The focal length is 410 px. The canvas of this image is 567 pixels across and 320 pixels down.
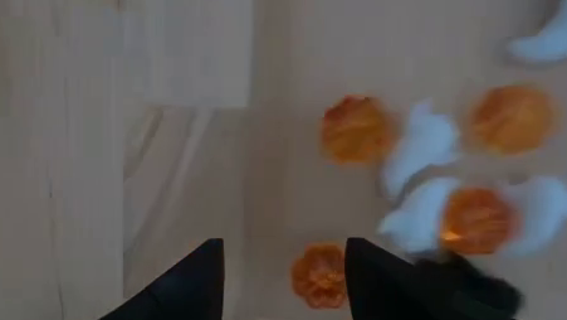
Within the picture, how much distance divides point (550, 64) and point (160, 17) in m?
0.14

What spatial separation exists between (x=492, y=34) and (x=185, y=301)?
5.35 inches

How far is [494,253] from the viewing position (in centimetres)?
15.0

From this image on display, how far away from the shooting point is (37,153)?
5.90 inches

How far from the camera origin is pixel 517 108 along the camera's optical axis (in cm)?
14.8

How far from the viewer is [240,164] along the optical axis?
0.15m

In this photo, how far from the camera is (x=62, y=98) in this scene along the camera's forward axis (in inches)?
5.87

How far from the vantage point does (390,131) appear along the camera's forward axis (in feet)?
0.48

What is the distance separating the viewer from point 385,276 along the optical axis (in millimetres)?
83

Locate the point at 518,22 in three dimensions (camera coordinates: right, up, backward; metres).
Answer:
(0.079, 0.046, -0.148)

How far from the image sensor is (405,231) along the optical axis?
144mm

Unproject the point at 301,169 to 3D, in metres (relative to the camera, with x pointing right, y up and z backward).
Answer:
(0.006, -0.004, -0.151)

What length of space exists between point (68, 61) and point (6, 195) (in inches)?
2.29

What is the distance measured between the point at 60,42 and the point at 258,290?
118mm

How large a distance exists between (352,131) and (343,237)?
40mm

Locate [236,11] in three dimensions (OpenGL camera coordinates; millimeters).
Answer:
(-17, 52, -148)

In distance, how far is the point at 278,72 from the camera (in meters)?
0.15

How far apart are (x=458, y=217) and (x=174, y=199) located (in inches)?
3.97
